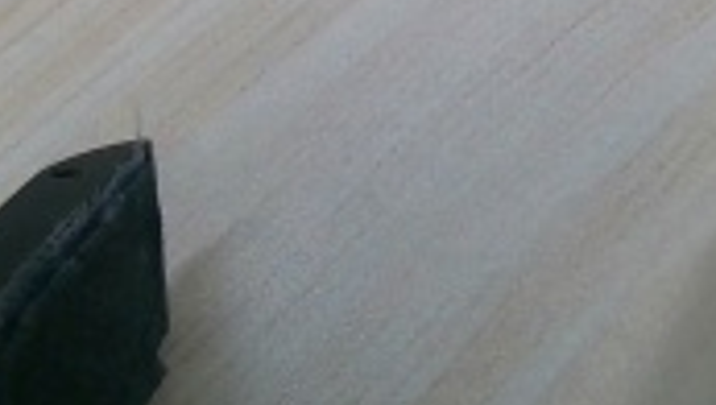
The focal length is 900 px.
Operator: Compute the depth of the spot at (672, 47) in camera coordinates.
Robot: 12.0 cm
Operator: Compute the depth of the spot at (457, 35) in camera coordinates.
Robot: 12.2 cm
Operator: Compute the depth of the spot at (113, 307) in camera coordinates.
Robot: 8.1 cm
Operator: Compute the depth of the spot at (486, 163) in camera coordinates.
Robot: 11.4 cm
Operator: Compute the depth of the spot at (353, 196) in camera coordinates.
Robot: 11.3 cm
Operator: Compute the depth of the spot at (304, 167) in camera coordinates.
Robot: 11.5 cm
